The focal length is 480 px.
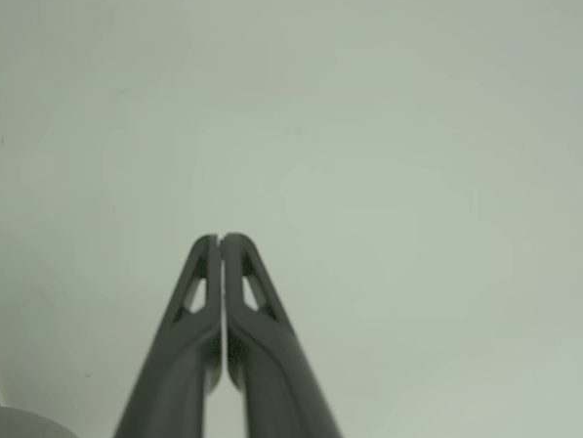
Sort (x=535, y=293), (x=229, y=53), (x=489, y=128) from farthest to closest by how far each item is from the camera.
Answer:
(x=535, y=293) → (x=489, y=128) → (x=229, y=53)

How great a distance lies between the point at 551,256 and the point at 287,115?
1.577 ft

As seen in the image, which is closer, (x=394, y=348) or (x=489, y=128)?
(x=489, y=128)

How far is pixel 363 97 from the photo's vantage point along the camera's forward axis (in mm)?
645

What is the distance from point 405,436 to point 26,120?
0.922m

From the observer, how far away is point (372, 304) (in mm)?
830

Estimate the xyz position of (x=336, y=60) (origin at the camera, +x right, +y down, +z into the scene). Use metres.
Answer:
(0.056, -0.201, 0.616)

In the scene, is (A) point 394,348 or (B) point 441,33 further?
(A) point 394,348

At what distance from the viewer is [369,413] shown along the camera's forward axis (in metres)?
0.970

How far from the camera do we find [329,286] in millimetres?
801

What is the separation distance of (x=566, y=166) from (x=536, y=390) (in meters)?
0.469

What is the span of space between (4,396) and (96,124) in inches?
24.19

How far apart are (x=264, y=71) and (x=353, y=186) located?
0.213 meters

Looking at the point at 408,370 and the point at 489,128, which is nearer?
the point at 489,128

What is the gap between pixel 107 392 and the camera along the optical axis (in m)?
0.878

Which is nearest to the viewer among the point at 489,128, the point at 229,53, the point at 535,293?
the point at 229,53

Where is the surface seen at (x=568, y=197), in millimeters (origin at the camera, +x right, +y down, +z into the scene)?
(400, -31, 759)

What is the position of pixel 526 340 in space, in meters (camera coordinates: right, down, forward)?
(0.406, 0.212, 0.900)

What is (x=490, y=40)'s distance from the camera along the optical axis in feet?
2.064

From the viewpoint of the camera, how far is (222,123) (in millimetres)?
636

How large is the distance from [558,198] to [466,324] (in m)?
0.254

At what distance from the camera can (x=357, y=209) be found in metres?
0.733

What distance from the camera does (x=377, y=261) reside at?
78.4 centimetres
